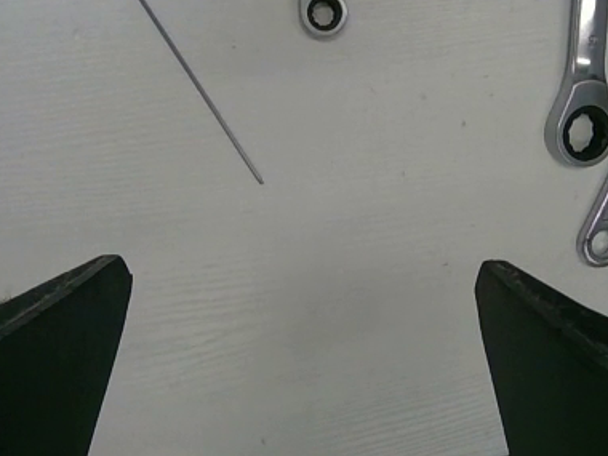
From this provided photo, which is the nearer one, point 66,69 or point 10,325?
point 10,325

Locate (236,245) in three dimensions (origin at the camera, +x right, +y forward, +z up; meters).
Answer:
(-0.032, 0.301, -0.008)

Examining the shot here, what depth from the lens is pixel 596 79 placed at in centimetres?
30.7

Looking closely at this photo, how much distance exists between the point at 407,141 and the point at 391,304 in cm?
8.4

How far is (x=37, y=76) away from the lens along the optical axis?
0.881 ft

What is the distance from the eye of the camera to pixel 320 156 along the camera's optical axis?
0.298m

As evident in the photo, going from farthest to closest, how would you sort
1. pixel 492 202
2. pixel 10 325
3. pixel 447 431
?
pixel 447 431 → pixel 492 202 → pixel 10 325

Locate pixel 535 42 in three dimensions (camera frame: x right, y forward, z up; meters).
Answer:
(0.115, 0.303, 0.092)

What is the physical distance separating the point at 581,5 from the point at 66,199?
0.263 metres

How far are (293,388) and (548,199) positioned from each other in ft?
0.541

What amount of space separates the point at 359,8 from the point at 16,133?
0.162 metres

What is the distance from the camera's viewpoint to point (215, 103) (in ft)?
0.931

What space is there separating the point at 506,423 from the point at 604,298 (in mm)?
249

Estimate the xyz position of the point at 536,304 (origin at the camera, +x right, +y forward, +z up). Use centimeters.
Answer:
(4.2, 11.2, -1.4)

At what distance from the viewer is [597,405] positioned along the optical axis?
0.087 m

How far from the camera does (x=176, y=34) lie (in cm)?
27.4

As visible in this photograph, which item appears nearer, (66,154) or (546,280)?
(66,154)

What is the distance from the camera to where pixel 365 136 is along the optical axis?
299mm

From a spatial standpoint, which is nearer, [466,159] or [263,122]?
[263,122]

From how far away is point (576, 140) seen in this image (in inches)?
12.55

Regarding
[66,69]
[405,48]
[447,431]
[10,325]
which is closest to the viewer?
[10,325]

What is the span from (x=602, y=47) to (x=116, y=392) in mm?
295

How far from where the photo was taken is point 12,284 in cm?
28.7
